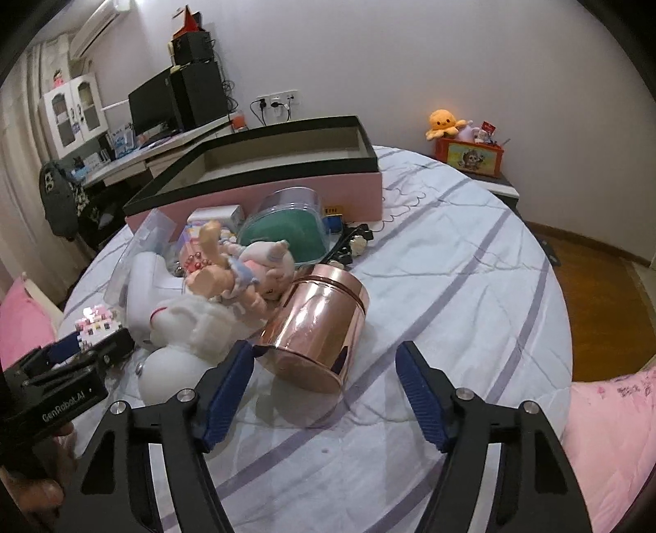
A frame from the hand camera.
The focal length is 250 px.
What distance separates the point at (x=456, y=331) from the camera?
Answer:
13.1cm
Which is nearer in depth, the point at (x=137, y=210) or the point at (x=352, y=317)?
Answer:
the point at (x=352, y=317)
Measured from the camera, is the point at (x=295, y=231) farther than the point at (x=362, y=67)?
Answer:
no
